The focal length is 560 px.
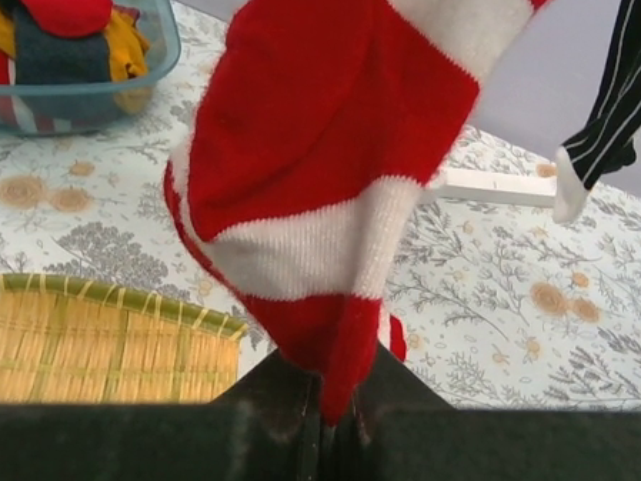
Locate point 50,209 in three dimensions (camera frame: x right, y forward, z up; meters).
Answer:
(-0.227, 0.477, 0.027)

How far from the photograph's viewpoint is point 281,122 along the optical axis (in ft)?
0.263

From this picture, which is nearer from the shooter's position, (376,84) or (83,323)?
(376,84)

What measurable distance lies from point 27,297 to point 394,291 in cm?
29.4

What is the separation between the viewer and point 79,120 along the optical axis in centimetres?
51.4

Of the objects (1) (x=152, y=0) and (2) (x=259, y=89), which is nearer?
(2) (x=259, y=89)

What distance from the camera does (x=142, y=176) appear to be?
52.4 centimetres

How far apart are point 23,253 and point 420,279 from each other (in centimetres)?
33.7

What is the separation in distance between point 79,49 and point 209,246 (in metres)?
0.491

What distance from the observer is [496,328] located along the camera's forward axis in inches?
19.98

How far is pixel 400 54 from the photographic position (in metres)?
0.081

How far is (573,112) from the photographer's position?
26.21 inches

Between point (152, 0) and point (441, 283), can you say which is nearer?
point (441, 283)

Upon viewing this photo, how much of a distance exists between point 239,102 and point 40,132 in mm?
501

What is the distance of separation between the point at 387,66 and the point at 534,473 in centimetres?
6.2

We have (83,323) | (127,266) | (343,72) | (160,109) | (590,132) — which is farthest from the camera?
(160,109)

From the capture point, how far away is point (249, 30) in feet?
0.280

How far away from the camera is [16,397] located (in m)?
0.368

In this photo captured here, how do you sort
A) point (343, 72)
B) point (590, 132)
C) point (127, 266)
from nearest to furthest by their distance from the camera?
1. point (343, 72)
2. point (590, 132)
3. point (127, 266)

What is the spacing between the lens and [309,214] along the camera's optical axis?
0.081m

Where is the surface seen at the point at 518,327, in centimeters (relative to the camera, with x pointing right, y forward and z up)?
(18.5, 51.5, -8.1)

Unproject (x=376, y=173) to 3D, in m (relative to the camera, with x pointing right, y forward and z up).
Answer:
(0.008, 0.080, 0.010)

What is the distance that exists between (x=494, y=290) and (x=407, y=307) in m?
0.099
